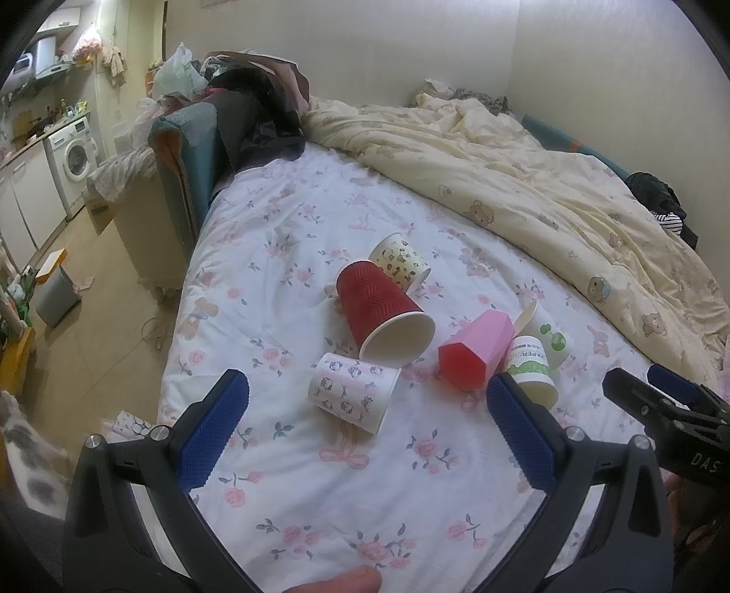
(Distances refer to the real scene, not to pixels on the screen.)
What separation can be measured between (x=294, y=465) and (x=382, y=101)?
5.366 feet

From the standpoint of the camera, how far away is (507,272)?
1.479 ft

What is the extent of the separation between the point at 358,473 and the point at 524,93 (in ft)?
6.255

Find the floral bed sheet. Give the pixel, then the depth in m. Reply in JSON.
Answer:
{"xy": [283, 457], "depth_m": 0.221}

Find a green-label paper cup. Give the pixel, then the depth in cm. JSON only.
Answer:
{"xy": [532, 369], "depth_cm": 25.3}

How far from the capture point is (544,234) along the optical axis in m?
0.459

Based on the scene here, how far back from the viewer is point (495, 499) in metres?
0.202

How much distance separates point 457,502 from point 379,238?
41.5 centimetres

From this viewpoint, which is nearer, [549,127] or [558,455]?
[558,455]

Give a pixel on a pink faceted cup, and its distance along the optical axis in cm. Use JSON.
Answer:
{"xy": [475, 348], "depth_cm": 27.2}

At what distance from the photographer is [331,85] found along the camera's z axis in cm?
119.4

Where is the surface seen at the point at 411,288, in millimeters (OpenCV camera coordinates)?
(61, -7, 384)

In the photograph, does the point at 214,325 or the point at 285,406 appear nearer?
the point at 285,406

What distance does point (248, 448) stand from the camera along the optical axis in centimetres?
22.1

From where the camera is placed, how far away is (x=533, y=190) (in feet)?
1.919

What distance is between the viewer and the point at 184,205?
416 mm

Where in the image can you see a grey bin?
[56, 291]

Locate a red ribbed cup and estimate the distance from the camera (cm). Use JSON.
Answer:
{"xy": [378, 310], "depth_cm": 27.3}

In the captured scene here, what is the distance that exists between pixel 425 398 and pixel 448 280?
0.692 feet

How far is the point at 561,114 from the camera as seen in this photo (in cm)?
97.6

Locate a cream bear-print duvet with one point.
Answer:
[524,183]

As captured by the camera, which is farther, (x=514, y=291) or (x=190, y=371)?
(x=514, y=291)

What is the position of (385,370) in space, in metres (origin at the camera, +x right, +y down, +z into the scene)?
(0.016, 0.068, 0.240)
